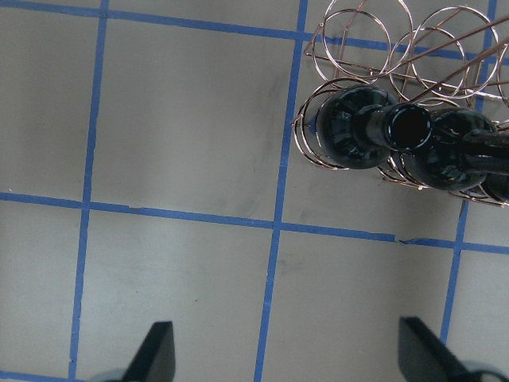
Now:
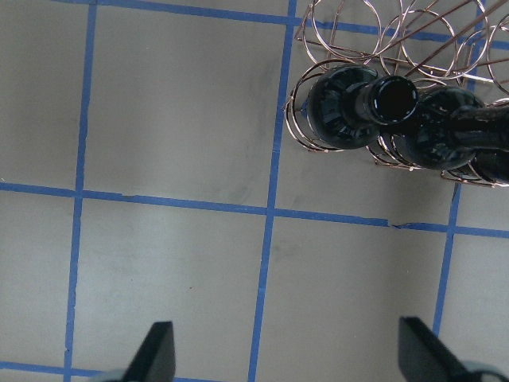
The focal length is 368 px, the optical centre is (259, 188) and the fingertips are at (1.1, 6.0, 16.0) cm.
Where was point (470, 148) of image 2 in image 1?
[481, 171]
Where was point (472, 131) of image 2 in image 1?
[484, 156]
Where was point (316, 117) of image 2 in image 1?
[325, 135]
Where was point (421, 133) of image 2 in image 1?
[431, 154]
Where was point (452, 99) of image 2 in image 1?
[463, 122]
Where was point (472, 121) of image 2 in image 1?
[484, 146]
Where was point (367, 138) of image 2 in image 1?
[377, 159]
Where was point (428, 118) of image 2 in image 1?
[438, 140]
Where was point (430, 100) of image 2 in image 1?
[441, 122]
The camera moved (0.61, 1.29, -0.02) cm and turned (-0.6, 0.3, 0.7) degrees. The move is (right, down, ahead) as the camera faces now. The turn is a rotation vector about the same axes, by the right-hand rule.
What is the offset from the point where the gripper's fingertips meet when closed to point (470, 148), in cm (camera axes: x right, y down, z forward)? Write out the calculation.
Match in image 1: (481, 171)
Lens distortion: small
Without the rotation = (481, 171) rotated by (0.6, -0.3, -0.7) degrees = (478, 165)
Disparity in y = 165 - 148 = 17 px
Pixels from centre = 165 - 188 = -23 px
Depth = (focal length * move down - pixels from centre * move ahead) / disparity = (368 * 1.29 - (-23) * (-0.02)) / 17 = (474.72 - 0.46) / 17 = 474.26 / 17 = 27.9 cm
Right of the camera = (x - centre x) * depth / focal length = (470 - 259) * 27.9 / 368 = 16.0 cm
Down from the camera = (y - centre y) * depth / focal length = (148 - 188) * 27.9 / 368 = -3.0 cm
From the fingertips = (right, down, depth) - fingertips = (16.0, -3.0, 27.9) - (1.1, 6.0, 16.0) = (14.9, -9.0, 11.9) cm
Between the fingers? no
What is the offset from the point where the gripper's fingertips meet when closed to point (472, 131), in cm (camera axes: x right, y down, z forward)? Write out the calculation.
Match in image 1: (484, 156)
Lens distortion: small
Without the rotation = (484, 156) rotated by (0.6, -0.3, -0.7) degrees = (481, 149)
Disparity in y = 149 - 131 = 18 px
Pixels from centre = 149 - 188 = -39 px
Depth = (focal length * move down - pixels from centre * move ahead) / disparity = (368 * 1.29 - (-39) * (-0.02)) / 18 = (474.72 - 0.78) / 18 = 473.94 / 18 = 26.3 cm
Right of the camera = (x - centre x) * depth / focal length = (472 - 259) * 26.3 / 368 = 15.2 cm
Down from the camera = (y - centre y) * depth / focal length = (131 - 188) * 26.3 / 368 = -4.1 cm
From the fingertips = (right, down, depth) - fingertips = (15.2, -4.1, 26.3) - (1.1, 6.0, 16.0) = (14.1, -10.1, 10.3) cm
Between the fingers? no
